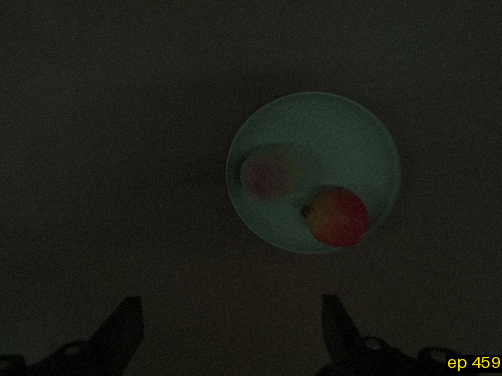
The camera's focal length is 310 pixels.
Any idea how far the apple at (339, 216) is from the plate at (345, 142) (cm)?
10.1
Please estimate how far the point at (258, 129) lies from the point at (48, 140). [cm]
34.7
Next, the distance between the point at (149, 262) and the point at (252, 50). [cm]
39.1
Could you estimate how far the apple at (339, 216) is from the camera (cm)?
36.7
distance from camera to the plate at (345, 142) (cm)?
39.7
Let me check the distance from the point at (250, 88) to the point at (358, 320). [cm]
40.1
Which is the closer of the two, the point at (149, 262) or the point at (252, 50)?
point at (252, 50)
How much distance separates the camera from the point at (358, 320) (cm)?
49.3
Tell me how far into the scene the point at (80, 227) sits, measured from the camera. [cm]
54.3
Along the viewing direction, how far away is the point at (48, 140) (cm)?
49.0
